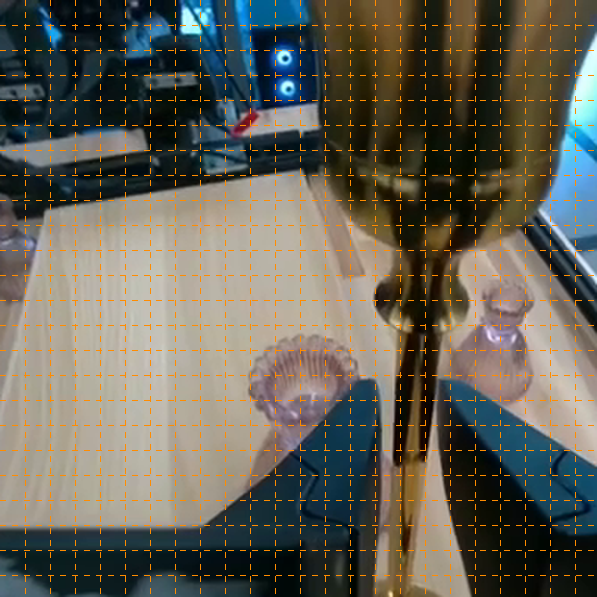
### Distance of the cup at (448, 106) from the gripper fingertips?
6.4 centimeters

